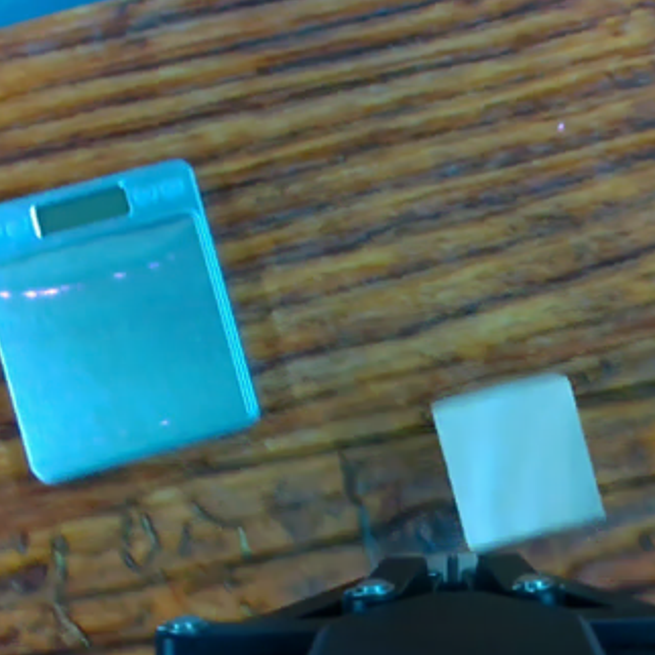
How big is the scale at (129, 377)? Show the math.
True size ≈ 12.8 cm
Edge pixels: (74, 185), (149, 453)
Size in pixels = sqrt((149 - 74)^2 + (453 - 185)^2) = 278 px
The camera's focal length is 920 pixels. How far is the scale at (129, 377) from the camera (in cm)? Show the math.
Distance from the camera = focal length * true size / size in pixels = 920 * 12.8 / 278 = 42.4 cm
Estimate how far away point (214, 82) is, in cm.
43.6
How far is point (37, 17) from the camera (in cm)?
43.3
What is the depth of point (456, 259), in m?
0.440
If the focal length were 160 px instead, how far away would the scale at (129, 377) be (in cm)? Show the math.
Distance from the camera = focal length * true size / size in pixels = 160 * 12.8 / 278 = 7.4 cm
